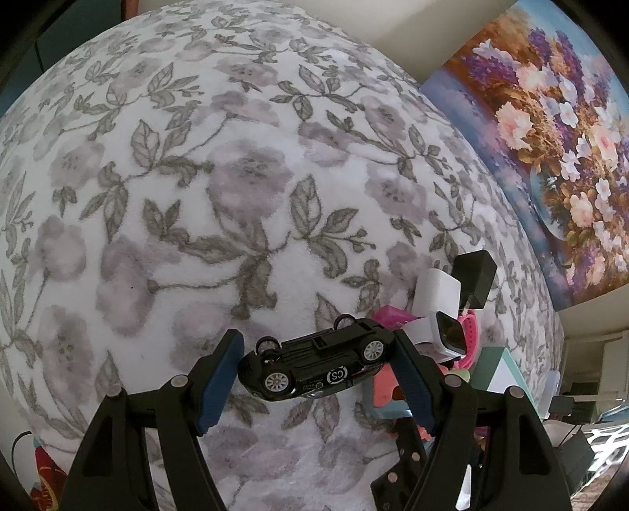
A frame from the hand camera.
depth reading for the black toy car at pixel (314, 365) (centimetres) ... 9.7
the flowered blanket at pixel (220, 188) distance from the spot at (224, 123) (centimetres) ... 6.7
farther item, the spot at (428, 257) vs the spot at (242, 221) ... spot at (428, 257)
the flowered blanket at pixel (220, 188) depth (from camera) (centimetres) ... 15.7
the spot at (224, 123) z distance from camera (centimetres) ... 16.7
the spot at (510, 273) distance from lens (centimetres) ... 27.8
